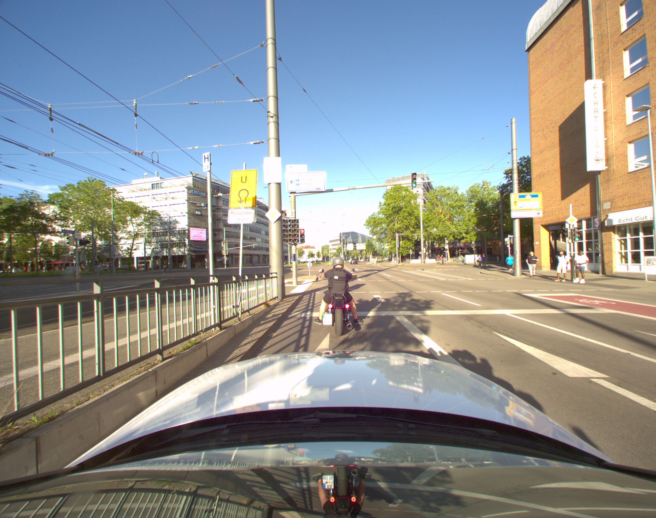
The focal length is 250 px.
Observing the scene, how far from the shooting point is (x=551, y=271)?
1918 cm

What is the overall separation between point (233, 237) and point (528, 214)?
7556cm

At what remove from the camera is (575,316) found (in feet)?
20.2

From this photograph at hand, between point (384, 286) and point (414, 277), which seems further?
point (414, 277)

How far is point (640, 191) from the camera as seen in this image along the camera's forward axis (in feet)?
45.7

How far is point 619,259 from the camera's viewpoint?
15356mm

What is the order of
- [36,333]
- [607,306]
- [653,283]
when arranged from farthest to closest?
[653,283] > [607,306] > [36,333]

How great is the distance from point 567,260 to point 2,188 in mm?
39118

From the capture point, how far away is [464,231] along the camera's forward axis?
5754 cm

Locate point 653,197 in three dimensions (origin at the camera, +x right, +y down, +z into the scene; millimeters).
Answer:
(15891, -2922, 12173)

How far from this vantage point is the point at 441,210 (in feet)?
202

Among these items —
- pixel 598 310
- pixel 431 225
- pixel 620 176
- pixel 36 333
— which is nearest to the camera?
pixel 36 333

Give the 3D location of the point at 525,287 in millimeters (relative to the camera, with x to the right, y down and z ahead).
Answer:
(9402, 1451, 11994)

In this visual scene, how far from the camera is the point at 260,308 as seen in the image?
649cm

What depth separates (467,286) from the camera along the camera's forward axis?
12819 mm

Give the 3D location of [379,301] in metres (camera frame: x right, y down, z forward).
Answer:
(1.67, 1.53, 8.73)

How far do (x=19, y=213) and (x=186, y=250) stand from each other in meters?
28.1

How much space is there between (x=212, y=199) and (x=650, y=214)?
839 inches

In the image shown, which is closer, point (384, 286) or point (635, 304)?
point (635, 304)

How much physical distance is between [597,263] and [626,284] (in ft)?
20.8

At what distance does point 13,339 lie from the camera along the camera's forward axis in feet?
16.3

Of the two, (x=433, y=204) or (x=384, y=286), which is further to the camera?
(x=433, y=204)

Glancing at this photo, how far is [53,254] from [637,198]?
370ft
